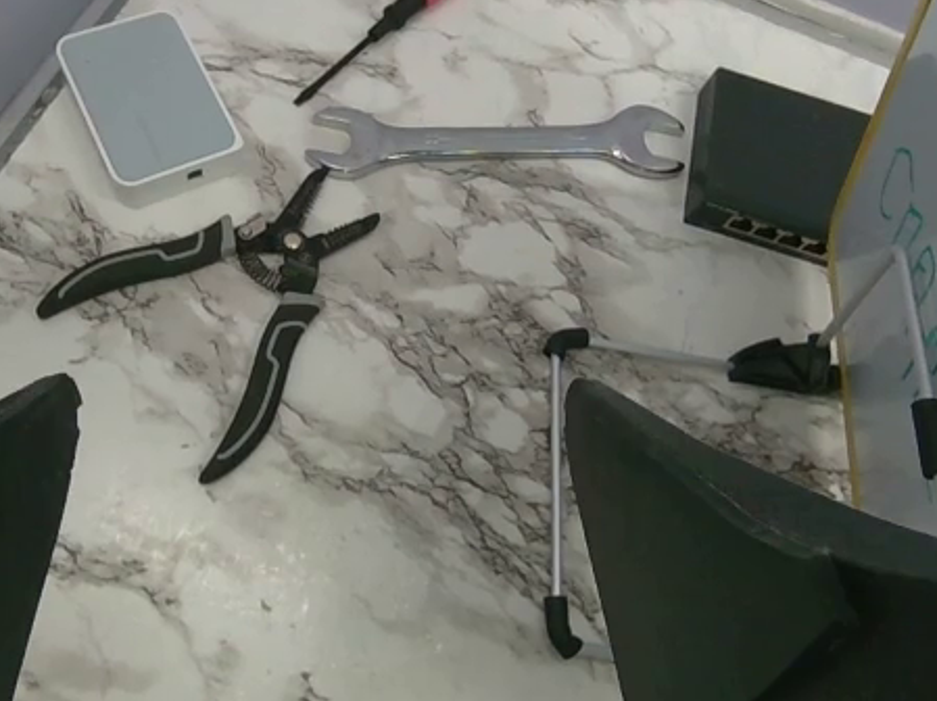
Would the gripper fingertips overshoot the pliers at <278, 236> given a forward move of 100 mm?
Options: Yes | No
No
the spot where the board at <931, 184> is: what camera-relative move (left/right, up/down, forward/back) gets the pliers at <278, 236> there?
Options: right 262 mm, up 13 mm, back 110 mm | left 262 mm, up 13 mm, back 110 mm
right 262 mm, up 13 mm, back 110 mm
